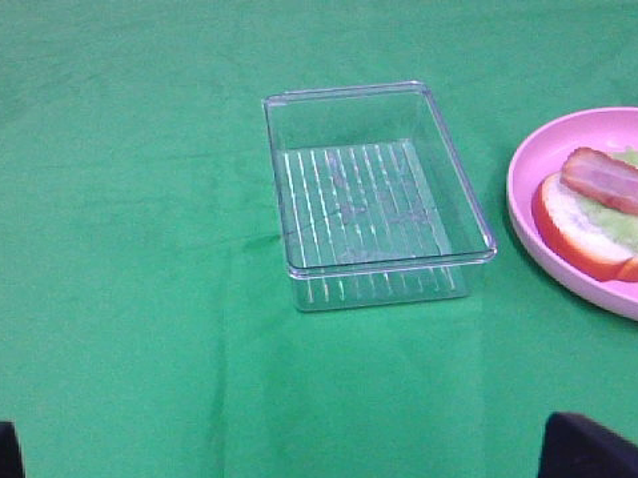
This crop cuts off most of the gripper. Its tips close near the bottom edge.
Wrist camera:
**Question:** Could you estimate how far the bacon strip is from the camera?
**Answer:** 47.0 cm

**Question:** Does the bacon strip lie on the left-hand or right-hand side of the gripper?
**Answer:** right

